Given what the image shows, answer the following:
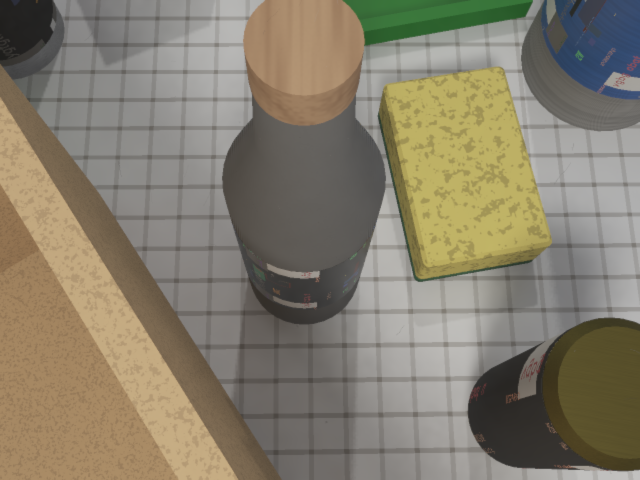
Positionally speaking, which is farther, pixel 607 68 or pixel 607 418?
pixel 607 68

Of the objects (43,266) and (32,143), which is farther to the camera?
(43,266)

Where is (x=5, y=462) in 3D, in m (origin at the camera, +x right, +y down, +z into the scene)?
(-0.156, 0.111, 0.373)

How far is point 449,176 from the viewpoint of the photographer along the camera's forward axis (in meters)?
0.385

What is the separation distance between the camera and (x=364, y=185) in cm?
25.3

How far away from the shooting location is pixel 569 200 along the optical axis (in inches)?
16.58

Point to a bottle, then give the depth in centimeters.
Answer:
(304, 161), 22.0 centimeters

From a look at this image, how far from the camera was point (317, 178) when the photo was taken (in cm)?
23.3

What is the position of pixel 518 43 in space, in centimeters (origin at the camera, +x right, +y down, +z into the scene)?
(11.9, -11.8, 44.9)

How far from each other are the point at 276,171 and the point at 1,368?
0.232 metres

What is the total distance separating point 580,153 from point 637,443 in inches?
8.50

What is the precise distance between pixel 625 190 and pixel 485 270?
95 millimetres

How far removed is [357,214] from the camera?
259 mm

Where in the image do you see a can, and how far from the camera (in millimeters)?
(565, 401), 257 millimeters

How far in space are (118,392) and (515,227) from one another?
0.219 metres

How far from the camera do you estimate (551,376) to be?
0.261m

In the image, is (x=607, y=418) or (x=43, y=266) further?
(x=43, y=266)

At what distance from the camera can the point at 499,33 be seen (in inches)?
17.74

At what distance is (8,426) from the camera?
1.239ft
